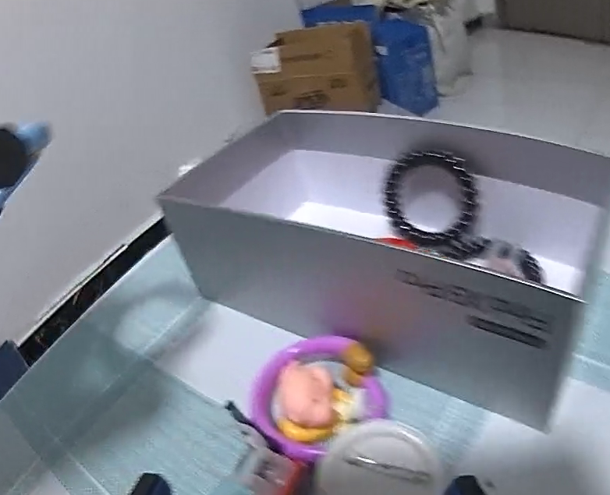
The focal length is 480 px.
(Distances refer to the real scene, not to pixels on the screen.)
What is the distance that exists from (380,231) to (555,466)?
15.6 centimetres

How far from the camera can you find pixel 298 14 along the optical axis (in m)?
1.29

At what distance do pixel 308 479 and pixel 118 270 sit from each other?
3.125 feet

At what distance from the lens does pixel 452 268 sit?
0.432 ft

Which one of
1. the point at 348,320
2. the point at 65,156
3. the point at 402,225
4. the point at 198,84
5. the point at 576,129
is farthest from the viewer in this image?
the point at 576,129

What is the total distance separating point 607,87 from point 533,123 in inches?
20.47

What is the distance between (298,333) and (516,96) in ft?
5.03

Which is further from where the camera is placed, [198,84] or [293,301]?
[198,84]

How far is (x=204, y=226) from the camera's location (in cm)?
20.2

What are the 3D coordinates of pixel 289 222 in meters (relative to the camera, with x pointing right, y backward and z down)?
(-0.005, -0.166, -0.009)

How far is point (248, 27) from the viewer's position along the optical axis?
1176 mm

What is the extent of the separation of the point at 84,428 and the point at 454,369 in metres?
0.16

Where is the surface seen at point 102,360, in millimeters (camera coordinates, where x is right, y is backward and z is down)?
(-105, -228, 54)

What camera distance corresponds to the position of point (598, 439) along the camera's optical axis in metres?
0.14

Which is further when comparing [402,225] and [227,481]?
[402,225]

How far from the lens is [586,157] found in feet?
0.57

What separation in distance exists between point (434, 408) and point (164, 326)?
142 millimetres

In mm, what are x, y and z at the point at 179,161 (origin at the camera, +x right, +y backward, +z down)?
(-297, -1124, -214)

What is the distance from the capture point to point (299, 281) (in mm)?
184

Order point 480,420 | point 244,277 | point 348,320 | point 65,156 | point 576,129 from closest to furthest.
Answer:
point 480,420 → point 348,320 → point 244,277 → point 65,156 → point 576,129

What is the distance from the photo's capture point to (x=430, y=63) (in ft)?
4.43

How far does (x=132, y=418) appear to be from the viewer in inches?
7.52

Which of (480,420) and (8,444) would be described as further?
(8,444)
